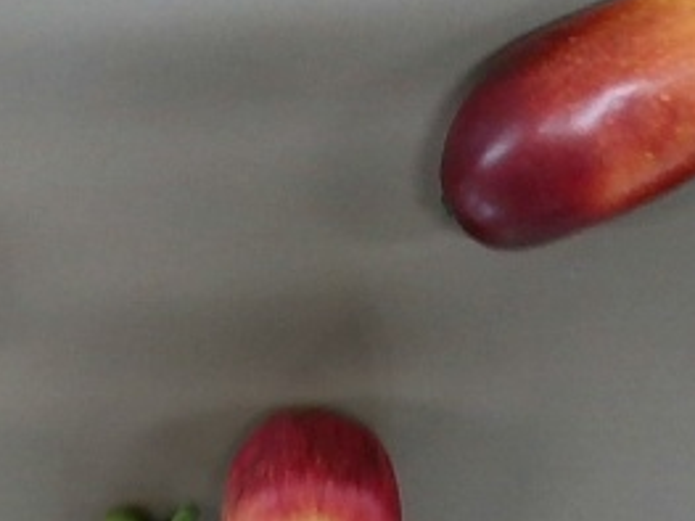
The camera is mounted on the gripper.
Going straight from the surface at x=627, y=191 to the surface at x=601, y=194 covers 1 cm.
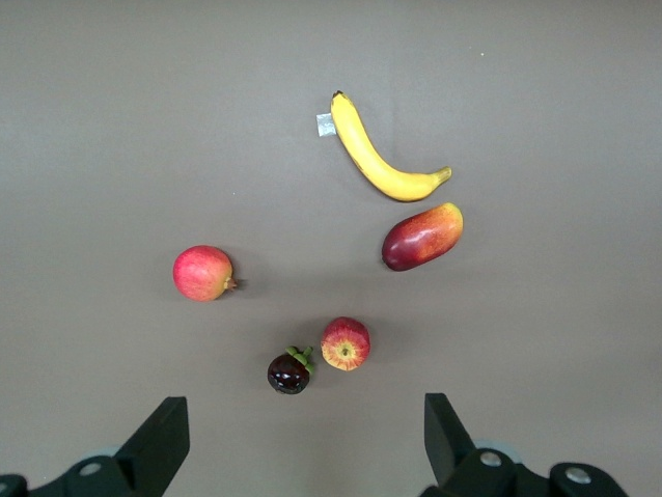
Going straight from the surface at x=514, y=361 to the surface at x=600, y=256 covers 20 cm.
